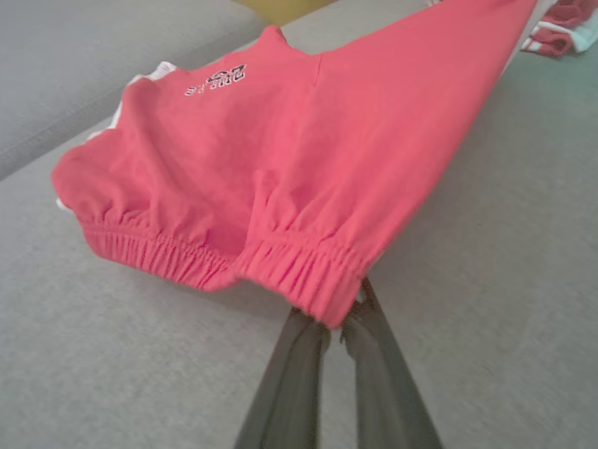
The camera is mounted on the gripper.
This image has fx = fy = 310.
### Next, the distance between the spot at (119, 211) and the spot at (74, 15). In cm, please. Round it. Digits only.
65

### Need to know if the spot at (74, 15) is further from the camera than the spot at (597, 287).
Yes

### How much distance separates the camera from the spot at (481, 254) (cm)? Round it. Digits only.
16

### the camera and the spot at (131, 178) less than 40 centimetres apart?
Yes

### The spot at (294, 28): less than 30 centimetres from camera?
No

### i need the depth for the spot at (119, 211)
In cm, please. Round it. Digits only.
16

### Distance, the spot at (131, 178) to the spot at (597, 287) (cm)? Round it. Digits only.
26

